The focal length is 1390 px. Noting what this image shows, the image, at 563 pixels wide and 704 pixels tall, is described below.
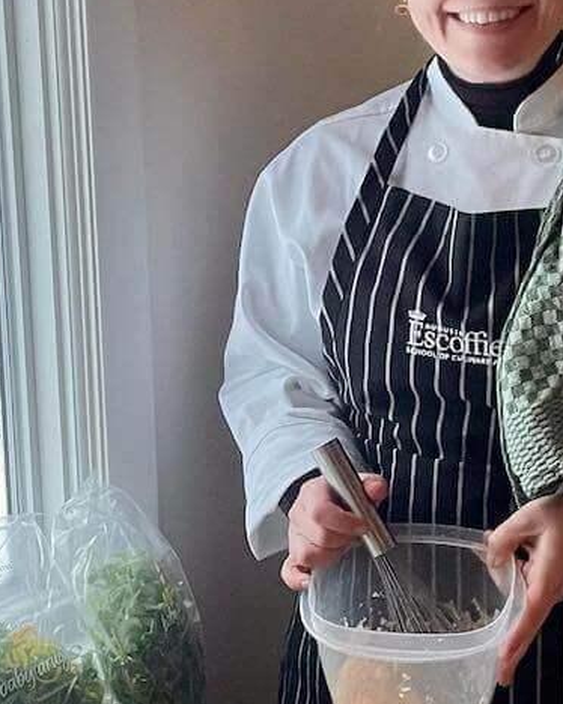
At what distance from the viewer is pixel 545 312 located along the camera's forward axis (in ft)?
3.41

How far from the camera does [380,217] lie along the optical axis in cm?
120

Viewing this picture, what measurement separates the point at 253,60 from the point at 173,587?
552mm

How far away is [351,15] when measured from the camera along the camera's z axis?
1.52 meters

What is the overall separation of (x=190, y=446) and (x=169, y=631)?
12.5 inches

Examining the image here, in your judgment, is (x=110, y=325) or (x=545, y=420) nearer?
(x=545, y=420)

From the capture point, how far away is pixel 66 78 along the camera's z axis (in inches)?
47.0

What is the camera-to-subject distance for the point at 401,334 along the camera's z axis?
3.79 feet

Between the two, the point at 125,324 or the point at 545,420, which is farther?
the point at 125,324

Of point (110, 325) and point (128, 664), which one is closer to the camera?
point (128, 664)

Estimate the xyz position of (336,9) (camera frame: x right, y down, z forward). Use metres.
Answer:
(0.06, -0.36, 1.50)

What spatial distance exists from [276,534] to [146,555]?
0.15 m

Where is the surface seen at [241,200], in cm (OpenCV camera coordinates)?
(-4, -15, 141)

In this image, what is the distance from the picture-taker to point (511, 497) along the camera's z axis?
3.75 feet

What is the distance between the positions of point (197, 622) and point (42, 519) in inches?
6.1

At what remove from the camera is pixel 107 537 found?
3.67ft

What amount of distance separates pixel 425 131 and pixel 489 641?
473 millimetres

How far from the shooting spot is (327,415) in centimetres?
123

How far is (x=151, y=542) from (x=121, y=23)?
45 centimetres

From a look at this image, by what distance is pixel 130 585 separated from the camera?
1092 millimetres

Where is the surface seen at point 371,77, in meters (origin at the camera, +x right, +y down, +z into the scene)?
(0.10, -0.30, 1.57)
